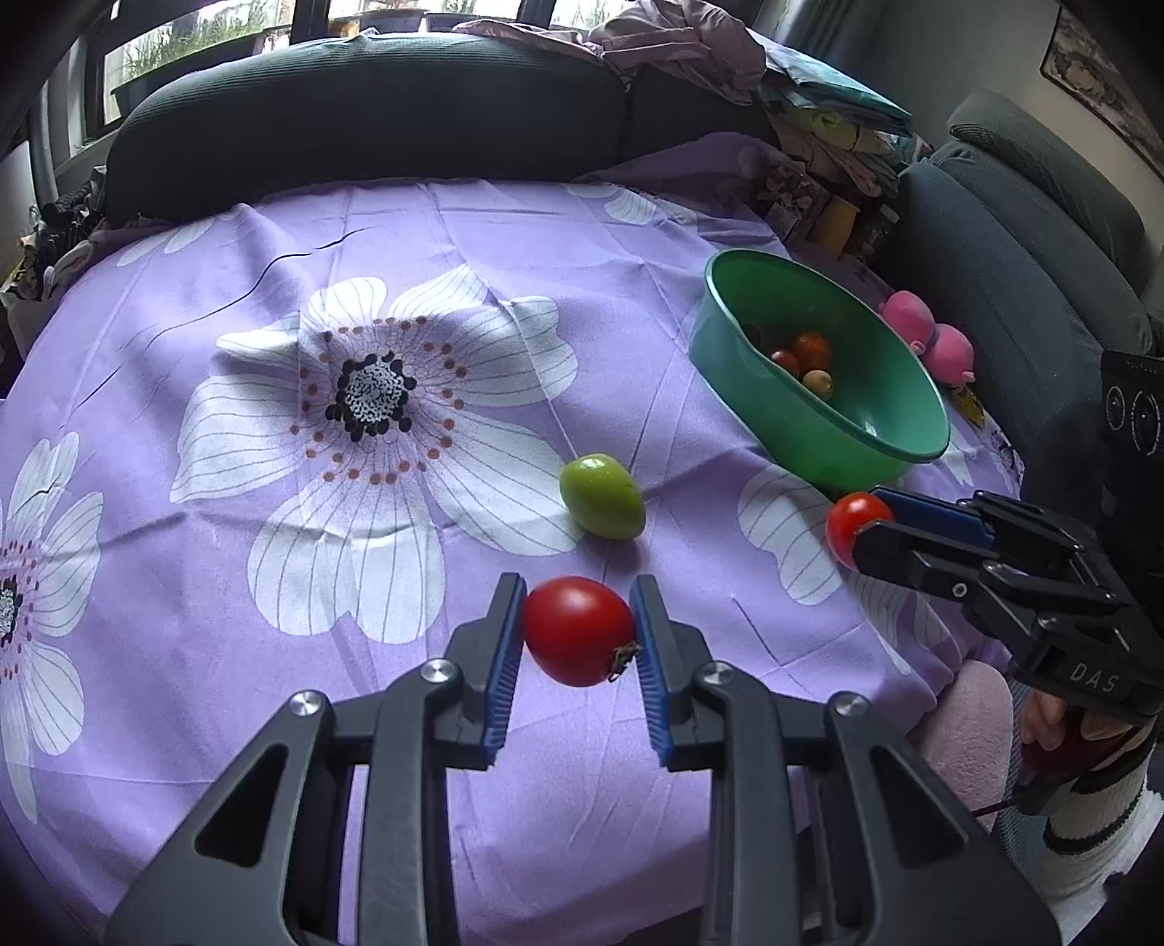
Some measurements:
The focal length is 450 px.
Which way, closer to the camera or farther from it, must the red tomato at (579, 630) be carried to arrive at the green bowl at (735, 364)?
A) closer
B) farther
B)
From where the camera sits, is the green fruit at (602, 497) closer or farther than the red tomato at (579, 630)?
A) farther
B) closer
A)
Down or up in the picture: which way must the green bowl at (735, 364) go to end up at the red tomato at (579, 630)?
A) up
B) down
B)
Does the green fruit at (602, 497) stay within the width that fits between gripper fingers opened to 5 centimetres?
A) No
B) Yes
B)
